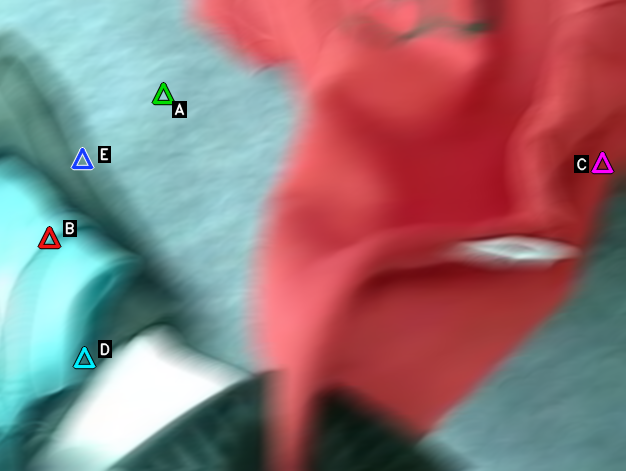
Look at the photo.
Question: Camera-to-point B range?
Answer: 0.252 m

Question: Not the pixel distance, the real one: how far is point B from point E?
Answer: 0.047 m

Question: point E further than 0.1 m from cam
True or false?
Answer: true

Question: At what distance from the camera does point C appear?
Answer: 0.200 m

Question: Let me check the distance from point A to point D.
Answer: 0.093 m

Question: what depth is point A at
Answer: 0.283 m

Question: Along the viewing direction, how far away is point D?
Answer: 0.255 m

